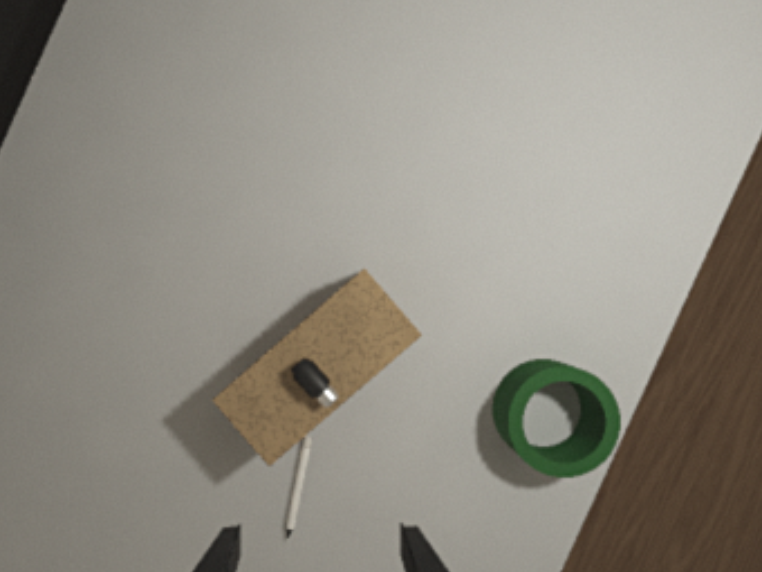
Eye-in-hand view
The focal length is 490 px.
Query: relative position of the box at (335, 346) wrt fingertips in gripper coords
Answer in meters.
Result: right 0.012 m, up 0.009 m, forward 0.284 m
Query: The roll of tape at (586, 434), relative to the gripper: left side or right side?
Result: right
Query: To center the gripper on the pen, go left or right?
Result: left
